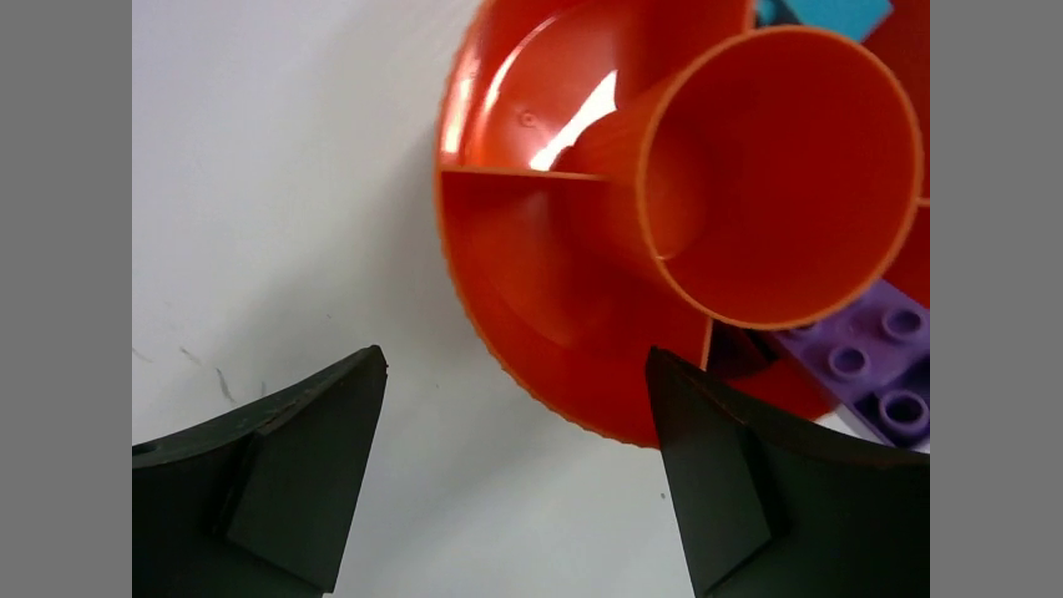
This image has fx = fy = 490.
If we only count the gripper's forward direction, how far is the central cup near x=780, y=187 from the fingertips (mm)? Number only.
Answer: 41
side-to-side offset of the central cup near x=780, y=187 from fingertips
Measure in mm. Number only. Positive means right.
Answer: +83
